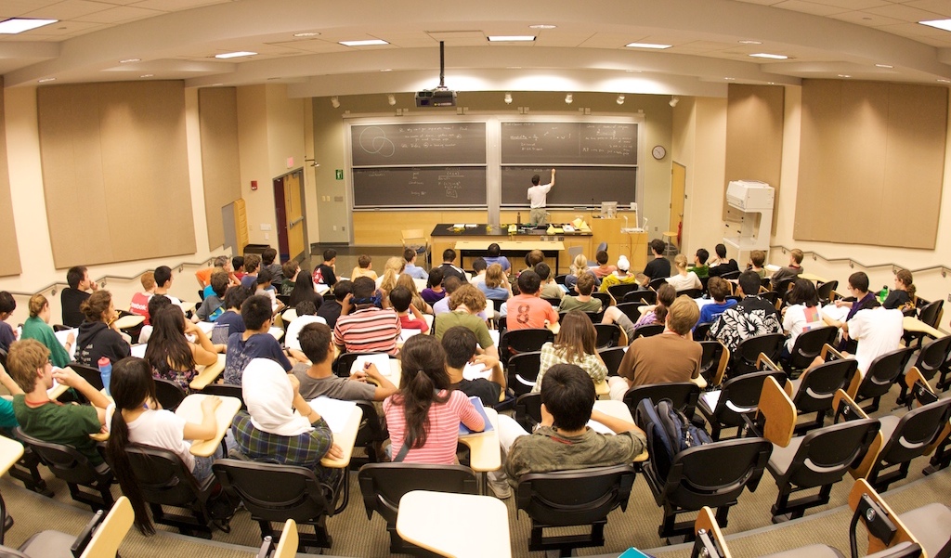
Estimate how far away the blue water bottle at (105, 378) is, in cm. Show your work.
Opposite edges: (104, 356), (109, 396)
Actual span ≈ 28.1 cm
Span in the image = √((109 − 104)² + (396 − 356)²) = 40 px
Focal length ≈ 690 px
Depth = focal length × actual span ÷ span in the image = 690 × 28.1 ÷ 40 = 484.7 cm
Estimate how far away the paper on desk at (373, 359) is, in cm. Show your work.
Opposite edges: (350, 370), (391, 371)
Actual span ≈ 27.0 cm
Span in the image = √((391 − 350)² + (371 − 370)²) = 41 px
Depth = focal length × actual span ÷ span in the image = 690 × 27.0 ÷ 41 = 454.4 cm
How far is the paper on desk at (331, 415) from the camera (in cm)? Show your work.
Opposite edges: (313, 398), (341, 432)
Actual span ≈ 23.9 cm
Span in the image = √((341 − 313)² + (432 − 398)²) = 44 px
Depth = focal length × actual span ÷ span in the image = 690 × 23.9 ÷ 44 = 374.8 cm
